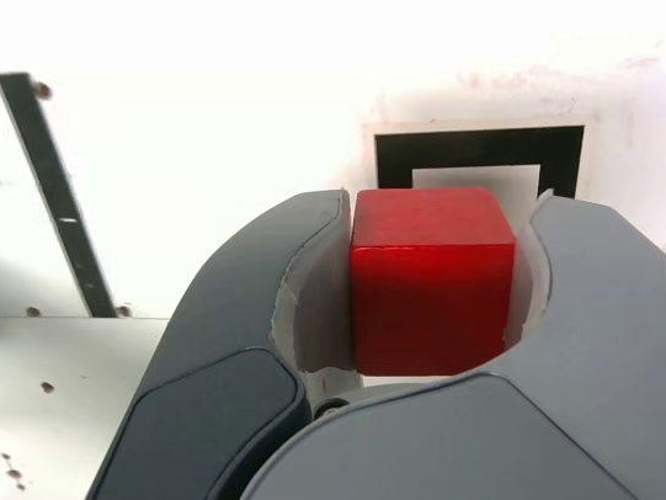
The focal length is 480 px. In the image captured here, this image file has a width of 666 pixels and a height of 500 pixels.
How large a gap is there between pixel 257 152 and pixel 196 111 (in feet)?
0.118

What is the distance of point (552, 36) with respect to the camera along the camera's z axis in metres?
0.200

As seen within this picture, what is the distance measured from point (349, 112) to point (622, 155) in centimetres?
13.1

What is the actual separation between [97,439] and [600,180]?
1.259 feet

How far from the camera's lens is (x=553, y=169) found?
227 millimetres

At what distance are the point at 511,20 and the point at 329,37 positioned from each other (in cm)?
7.9

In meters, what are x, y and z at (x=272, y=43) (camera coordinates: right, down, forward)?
(-0.028, -0.094, 0.218)

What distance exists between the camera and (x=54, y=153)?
26.1cm

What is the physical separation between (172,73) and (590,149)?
202mm

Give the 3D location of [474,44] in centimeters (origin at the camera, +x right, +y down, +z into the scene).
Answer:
(6.2, -9.0, 20.6)

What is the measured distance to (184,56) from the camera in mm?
227

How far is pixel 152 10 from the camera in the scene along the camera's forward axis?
0.219m

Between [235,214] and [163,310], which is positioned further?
[163,310]

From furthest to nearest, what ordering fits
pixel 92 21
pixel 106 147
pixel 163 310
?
pixel 163 310
pixel 106 147
pixel 92 21

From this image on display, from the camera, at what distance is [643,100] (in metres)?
0.206

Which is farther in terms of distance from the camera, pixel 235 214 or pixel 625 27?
pixel 235 214

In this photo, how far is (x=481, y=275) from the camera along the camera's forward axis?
11.0cm

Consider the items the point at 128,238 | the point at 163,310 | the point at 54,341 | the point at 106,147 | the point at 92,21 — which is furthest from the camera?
the point at 54,341

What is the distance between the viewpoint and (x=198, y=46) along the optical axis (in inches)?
8.82

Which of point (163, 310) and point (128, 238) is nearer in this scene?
point (128, 238)

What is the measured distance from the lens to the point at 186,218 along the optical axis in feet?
0.881

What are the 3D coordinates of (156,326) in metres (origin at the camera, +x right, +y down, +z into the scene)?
(-0.112, 0.049, 0.309)

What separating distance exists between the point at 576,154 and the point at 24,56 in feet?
0.896
